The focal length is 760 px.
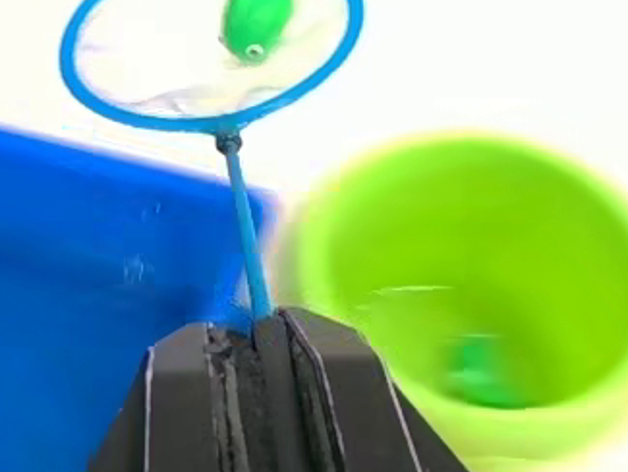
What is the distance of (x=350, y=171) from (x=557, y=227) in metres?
0.072

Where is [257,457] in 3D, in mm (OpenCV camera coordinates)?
(-5, 19, 65)

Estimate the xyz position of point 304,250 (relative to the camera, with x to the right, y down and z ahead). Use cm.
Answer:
(-0.3, 0.4, 22.7)

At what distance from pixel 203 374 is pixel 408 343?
21.4cm

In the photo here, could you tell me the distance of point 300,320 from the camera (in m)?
0.083

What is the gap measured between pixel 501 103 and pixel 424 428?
34.7 centimetres

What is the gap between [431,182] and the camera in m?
0.263

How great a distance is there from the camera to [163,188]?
258 mm

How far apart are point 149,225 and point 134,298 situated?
0.039m

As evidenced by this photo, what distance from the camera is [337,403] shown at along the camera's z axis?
6.8 cm

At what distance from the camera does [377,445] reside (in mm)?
65

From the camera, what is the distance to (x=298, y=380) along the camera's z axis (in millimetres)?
75

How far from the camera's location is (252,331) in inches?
3.30

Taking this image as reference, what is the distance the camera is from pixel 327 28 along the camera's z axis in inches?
7.58

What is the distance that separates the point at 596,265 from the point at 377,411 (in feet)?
0.660

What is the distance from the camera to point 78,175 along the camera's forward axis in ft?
0.870

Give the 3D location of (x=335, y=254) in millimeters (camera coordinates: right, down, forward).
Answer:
(6, 6, 246)
